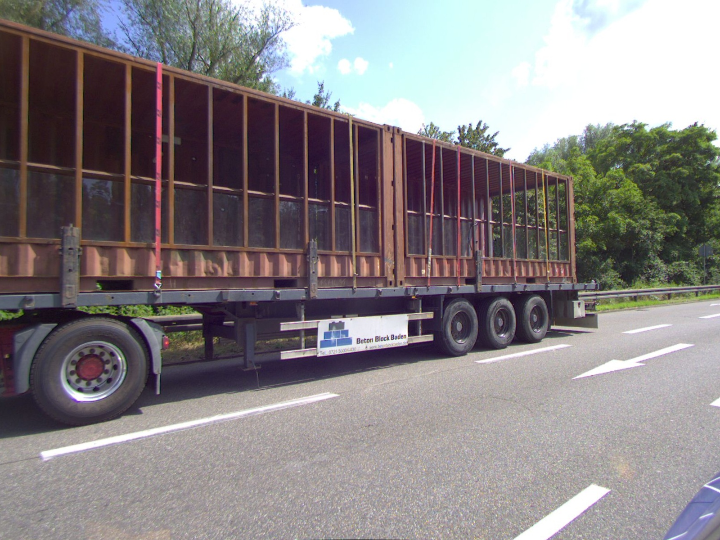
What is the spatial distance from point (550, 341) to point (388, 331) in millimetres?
4589

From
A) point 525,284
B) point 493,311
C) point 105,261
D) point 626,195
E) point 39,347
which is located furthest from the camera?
point 626,195

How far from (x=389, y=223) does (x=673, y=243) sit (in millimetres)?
37973

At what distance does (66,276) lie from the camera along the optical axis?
4.56 meters

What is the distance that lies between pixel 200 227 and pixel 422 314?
4113 mm

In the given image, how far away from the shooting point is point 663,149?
3627 centimetres

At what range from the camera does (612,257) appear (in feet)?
101

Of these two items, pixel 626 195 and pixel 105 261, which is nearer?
pixel 105 261

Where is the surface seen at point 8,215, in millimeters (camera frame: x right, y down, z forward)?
(-4841, -723, 6150)

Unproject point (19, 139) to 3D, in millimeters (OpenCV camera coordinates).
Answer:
(-4764, -1749, 6220)

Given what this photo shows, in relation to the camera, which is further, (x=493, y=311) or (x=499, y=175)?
(x=499, y=175)

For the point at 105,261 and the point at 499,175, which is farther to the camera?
the point at 499,175

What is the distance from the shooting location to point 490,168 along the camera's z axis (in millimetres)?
10338

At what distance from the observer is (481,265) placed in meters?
8.62

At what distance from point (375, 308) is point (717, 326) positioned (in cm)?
1012

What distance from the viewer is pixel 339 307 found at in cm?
724

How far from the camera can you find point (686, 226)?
112 ft

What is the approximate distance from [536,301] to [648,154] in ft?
119

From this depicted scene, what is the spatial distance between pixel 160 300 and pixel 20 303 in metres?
1.25

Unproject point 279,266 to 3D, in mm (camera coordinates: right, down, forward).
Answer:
(-1089, -50, 6019)

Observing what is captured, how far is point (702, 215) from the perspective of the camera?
3736 cm

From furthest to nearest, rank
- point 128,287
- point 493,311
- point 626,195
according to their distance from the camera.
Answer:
point 626,195 > point 493,311 > point 128,287

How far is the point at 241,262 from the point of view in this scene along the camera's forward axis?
571 centimetres
